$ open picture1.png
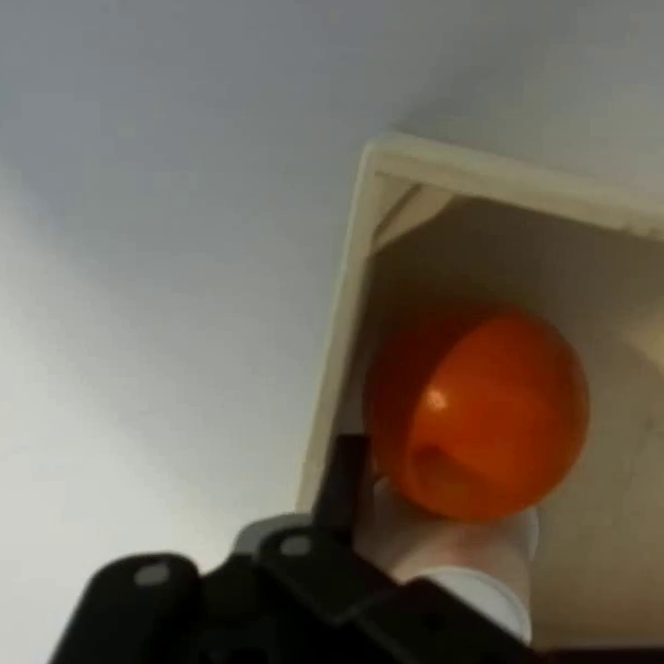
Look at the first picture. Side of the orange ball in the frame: right.
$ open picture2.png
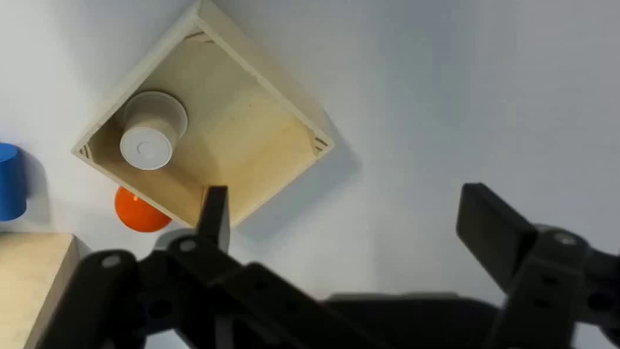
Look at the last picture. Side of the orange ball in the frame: left.
